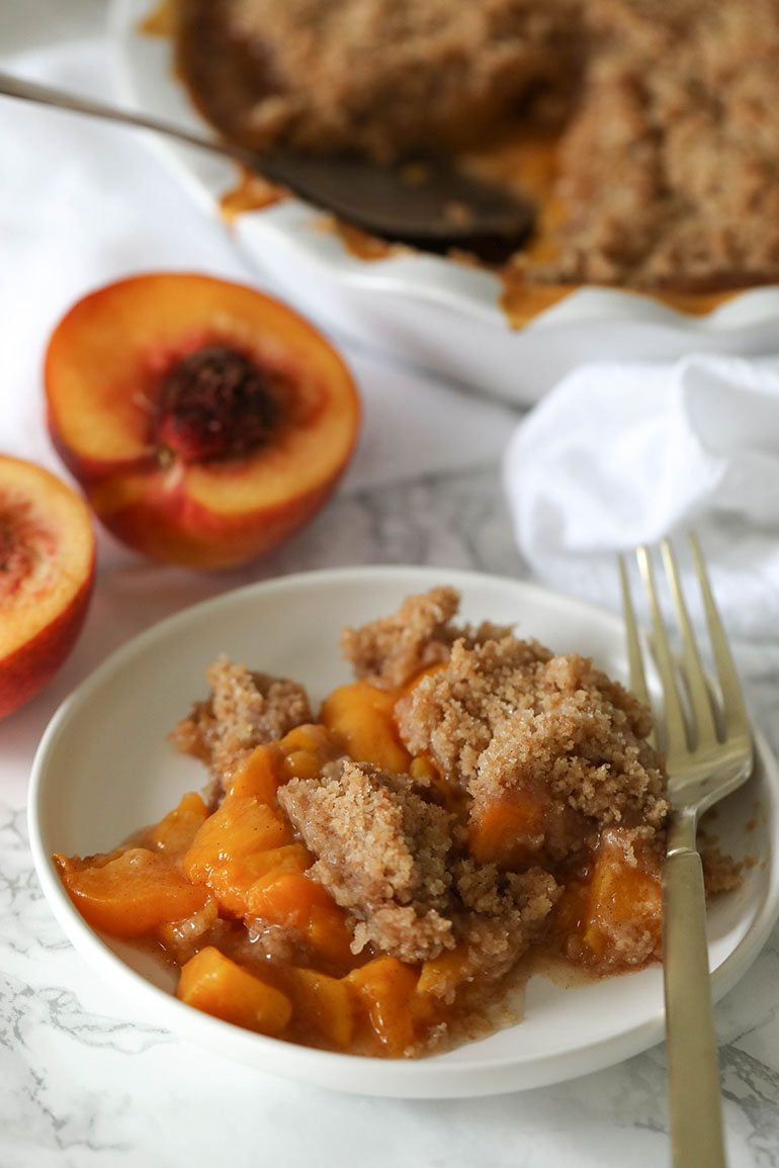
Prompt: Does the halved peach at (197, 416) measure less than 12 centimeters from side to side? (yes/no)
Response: yes

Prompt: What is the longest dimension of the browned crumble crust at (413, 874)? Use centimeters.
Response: 5.1 centimeters end to end.

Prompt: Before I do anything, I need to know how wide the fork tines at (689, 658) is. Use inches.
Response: That'd be about 0.8 inches.

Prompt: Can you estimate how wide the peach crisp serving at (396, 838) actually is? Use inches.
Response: 4.2 inches, roughly.

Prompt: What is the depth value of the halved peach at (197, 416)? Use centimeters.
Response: Estimated at 41.2 centimeters.

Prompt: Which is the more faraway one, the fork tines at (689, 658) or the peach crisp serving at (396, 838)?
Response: The fork tines lies farther out.

